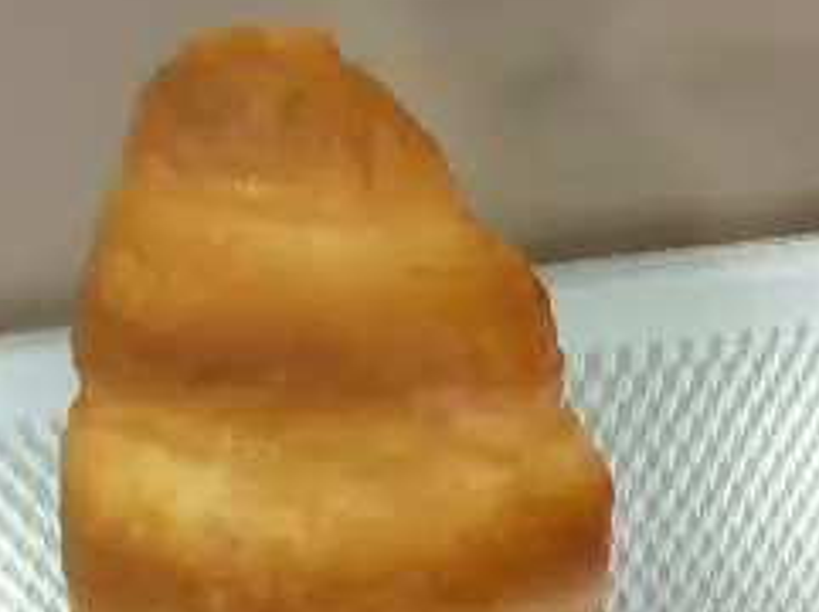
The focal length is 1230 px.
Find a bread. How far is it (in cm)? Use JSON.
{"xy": [334, 494], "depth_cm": 10.1}
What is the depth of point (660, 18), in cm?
27.4
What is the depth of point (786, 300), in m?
0.298
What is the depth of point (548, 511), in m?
0.107
